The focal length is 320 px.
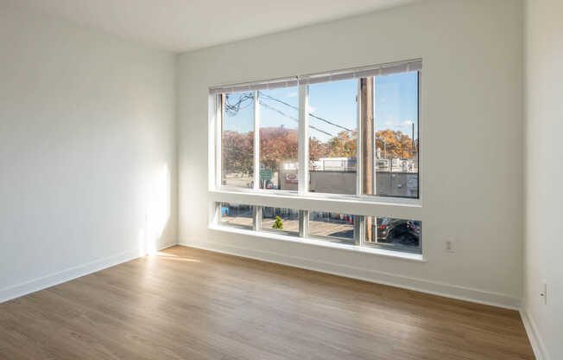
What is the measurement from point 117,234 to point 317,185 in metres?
2.38

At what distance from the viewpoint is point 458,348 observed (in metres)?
2.08

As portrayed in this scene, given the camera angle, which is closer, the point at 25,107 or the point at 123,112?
the point at 25,107

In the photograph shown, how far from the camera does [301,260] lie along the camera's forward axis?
360 cm

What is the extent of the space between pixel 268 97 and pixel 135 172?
186 centimetres

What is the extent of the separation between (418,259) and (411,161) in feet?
3.02

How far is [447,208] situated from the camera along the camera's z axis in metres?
2.84

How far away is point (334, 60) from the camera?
3.29m

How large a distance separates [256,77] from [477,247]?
112 inches

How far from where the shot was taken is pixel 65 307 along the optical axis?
2641 mm

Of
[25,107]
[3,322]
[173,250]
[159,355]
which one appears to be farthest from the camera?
[173,250]

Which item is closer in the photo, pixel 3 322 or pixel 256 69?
pixel 3 322

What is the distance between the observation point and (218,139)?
14.0ft

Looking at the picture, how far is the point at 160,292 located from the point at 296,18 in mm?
2951

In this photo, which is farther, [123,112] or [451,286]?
[123,112]

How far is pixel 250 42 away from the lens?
3.79 m

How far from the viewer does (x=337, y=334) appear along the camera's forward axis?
2246mm

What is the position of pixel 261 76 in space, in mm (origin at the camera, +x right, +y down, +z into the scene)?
(-236, -1200, 3732)

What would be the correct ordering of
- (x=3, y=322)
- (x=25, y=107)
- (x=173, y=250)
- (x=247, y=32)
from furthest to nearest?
(x=173, y=250) > (x=247, y=32) > (x=25, y=107) > (x=3, y=322)

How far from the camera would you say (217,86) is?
409 centimetres

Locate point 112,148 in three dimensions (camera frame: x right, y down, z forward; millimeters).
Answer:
(-1908, -356, 3627)

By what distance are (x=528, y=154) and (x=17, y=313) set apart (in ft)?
13.5

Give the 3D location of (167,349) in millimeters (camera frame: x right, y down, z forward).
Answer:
(-737, 1087, 2066)
